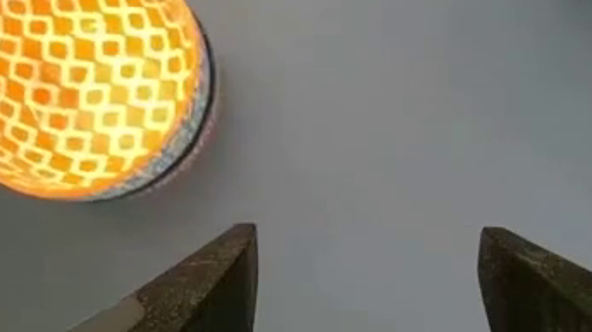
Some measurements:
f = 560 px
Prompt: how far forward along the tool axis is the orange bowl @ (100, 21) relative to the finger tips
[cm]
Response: 18.7 centimeters.

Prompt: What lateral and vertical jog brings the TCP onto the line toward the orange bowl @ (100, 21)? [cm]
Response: Left: 12.0 centimeters / up: 2.0 centimeters.

